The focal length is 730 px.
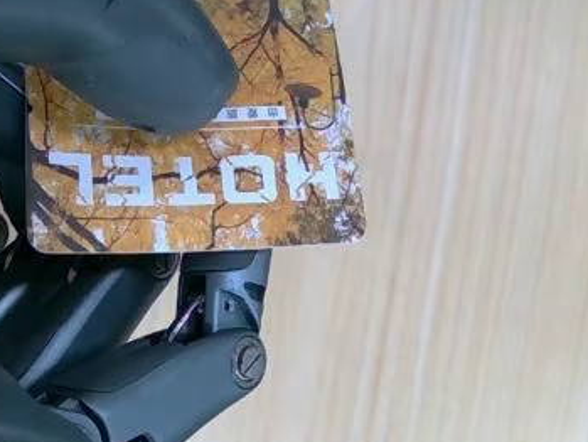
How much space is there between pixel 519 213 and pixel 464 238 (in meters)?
0.027

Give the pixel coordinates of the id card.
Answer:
[272,12]

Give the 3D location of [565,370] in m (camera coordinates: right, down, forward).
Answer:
(0.099, 0.055, 0.284)

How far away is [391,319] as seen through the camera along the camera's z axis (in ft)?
0.796

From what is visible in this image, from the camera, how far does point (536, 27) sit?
270mm

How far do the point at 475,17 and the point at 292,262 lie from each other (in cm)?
10.8

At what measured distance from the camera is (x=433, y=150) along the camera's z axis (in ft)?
0.814

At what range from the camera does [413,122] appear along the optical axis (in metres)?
0.243

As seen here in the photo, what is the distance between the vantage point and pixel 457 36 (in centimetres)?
25.1

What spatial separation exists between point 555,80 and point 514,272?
72 mm

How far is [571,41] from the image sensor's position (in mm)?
279

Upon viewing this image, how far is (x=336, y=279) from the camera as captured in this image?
0.231m

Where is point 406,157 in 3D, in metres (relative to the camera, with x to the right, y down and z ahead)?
(0.036, -0.021, 0.243)

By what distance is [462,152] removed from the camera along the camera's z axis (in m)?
0.255
